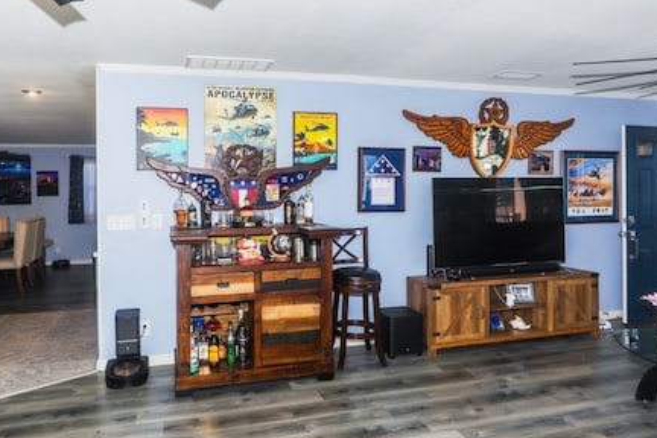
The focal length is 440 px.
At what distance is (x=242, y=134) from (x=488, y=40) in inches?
78.6

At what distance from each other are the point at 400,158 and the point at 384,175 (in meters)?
0.24

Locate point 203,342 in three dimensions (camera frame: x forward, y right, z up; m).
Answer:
(3.28, -0.96, -0.93)

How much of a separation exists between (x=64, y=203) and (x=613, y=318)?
9.17m

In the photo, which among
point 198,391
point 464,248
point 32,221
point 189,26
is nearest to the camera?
point 189,26

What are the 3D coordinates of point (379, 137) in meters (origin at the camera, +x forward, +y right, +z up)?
(4.15, 0.46, 0.77)

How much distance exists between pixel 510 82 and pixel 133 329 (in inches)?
161

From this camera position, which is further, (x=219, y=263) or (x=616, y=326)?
(x=616, y=326)

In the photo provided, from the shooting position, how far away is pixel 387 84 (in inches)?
163

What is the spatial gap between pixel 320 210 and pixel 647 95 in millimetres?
3771

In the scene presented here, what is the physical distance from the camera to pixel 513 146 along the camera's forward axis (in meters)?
4.61

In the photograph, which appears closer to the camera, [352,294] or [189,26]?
[189,26]

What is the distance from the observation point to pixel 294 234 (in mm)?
3518

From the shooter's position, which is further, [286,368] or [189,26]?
[286,368]

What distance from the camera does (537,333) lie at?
4296mm

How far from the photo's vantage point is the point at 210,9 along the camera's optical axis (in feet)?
7.77

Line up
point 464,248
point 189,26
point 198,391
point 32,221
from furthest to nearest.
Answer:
point 32,221
point 464,248
point 198,391
point 189,26

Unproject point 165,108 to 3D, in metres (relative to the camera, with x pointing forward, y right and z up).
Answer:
(3.44, -1.36, 0.91)

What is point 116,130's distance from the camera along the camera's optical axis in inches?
131

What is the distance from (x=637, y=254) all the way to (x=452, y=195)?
2258 mm

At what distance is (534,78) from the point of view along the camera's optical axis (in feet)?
14.1

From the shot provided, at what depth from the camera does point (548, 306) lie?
4.32 meters

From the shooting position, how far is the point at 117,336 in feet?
10.7
